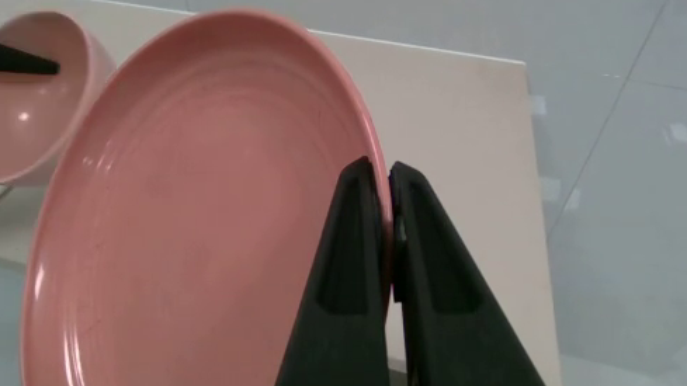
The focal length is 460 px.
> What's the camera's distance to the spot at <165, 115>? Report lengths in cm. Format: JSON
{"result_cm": 18.1}
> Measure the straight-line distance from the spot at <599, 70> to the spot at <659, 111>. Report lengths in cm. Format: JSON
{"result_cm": 12.9}
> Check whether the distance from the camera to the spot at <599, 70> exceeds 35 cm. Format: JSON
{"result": true}
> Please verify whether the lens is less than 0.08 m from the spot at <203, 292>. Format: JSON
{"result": false}
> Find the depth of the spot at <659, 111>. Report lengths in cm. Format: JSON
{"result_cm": 76.1}
